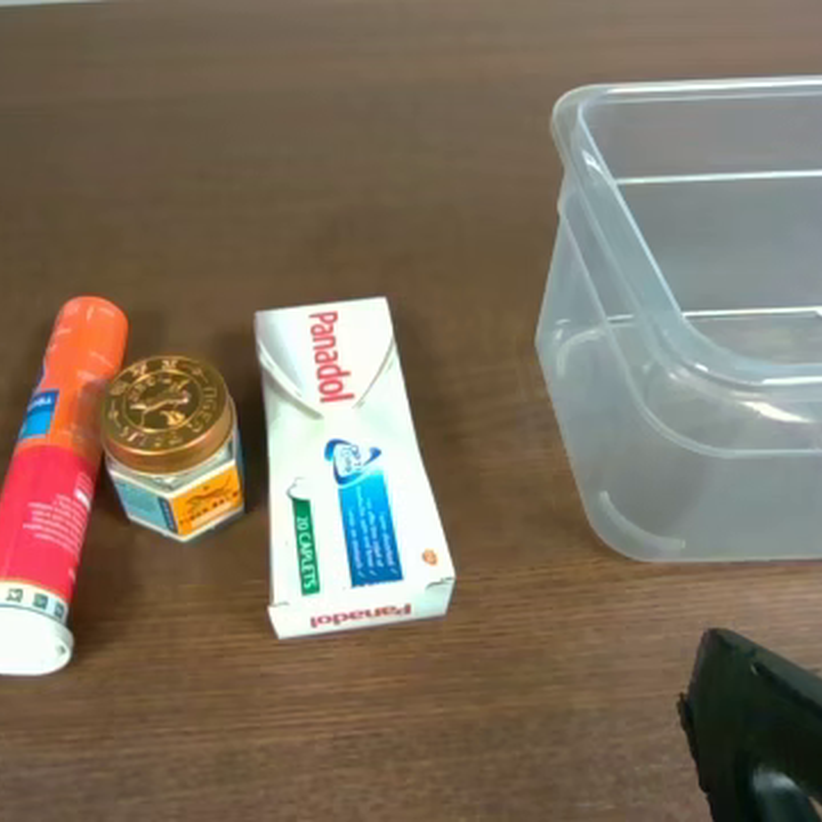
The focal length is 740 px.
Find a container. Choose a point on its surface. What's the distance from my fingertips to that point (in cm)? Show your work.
Where the fingertips would meet: pixel (330, 675), depth ≈ 9.5 cm
Container: pixel (802, 323), depth ≈ 31.1 cm
Forward = object depth − fingertip depth = 31.1 − 9.5 = 21.6 cm
Right of the fingertips ≈ 19.8 cm
Down from the fingertips ≈ -7.2 cm
Straight-line distance = √(forward² + right² + down²) = √(21.6² + 19.8² + (-7.2)²) = 30.2 cm
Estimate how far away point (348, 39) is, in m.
0.493
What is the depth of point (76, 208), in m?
0.374
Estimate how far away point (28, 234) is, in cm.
36.0
